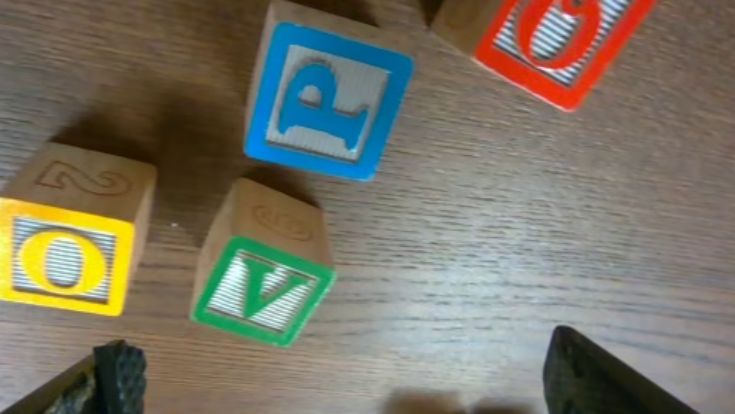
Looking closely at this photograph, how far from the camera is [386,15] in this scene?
124 millimetres

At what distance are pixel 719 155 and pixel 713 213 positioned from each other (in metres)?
0.025

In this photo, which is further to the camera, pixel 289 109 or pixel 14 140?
pixel 14 140

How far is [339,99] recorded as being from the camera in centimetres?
10.2

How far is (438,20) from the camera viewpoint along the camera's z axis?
0.406ft

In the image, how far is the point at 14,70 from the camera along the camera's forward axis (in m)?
0.113

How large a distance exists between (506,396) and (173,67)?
188mm

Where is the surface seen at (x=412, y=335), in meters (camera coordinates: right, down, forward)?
(0.017, 0.049, 0.187)

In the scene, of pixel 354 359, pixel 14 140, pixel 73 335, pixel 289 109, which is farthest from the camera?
pixel 354 359

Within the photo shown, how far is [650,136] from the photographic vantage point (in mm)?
160

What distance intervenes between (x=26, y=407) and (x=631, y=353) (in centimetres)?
22.3

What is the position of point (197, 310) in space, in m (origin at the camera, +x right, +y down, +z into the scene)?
(-0.045, 0.027, 0.124)

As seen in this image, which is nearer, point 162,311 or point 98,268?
point 98,268

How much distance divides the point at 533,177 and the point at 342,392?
112 mm

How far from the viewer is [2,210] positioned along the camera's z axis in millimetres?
100

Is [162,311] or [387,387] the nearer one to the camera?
[162,311]

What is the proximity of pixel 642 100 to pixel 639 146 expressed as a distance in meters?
0.016

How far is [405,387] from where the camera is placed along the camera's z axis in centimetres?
20.2

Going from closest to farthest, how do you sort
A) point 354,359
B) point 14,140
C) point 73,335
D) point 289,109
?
1. point 289,109
2. point 14,140
3. point 73,335
4. point 354,359

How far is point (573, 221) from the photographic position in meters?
0.172

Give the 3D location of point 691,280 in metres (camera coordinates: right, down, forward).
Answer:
(0.125, 0.029, 0.199)

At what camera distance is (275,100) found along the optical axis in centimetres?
9.9

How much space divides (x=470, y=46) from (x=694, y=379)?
213 mm
